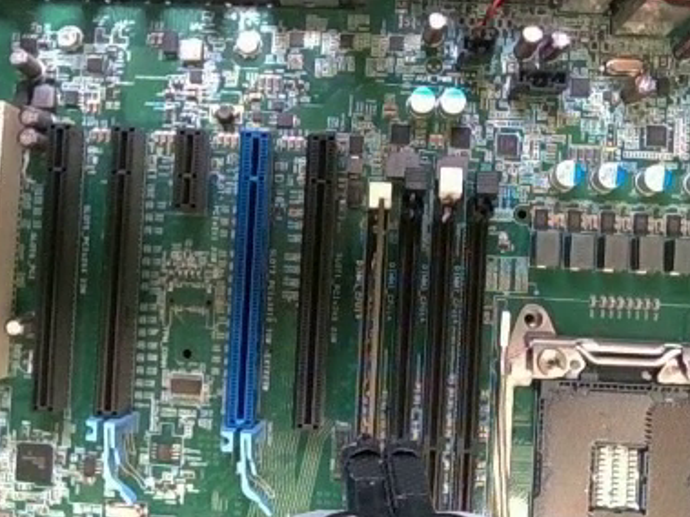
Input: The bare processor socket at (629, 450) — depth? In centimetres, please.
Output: 21.9 cm
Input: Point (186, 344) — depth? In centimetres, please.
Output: 22.5 cm
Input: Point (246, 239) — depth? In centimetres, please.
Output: 21.5 cm
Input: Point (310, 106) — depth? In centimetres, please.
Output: 22.7 cm
